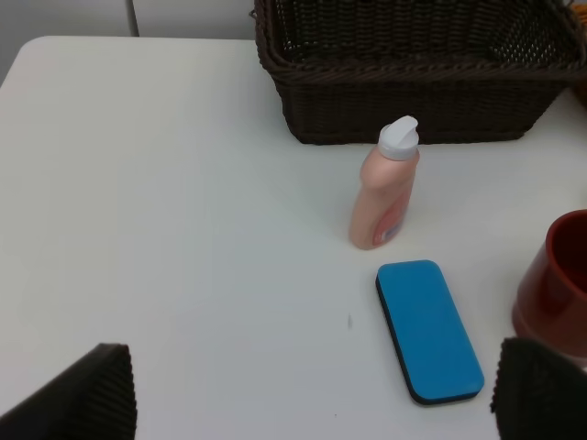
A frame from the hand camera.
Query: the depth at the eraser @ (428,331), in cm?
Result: Depth: 41.5 cm.
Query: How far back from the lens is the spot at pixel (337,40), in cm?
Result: Maybe 65.1 cm.
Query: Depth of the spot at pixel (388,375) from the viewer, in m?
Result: Estimated at 0.407 m.
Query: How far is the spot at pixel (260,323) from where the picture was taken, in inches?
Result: 16.7 in or so.
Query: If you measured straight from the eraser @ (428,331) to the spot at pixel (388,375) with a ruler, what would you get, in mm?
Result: ~44 mm
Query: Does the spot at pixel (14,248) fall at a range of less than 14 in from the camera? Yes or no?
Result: no
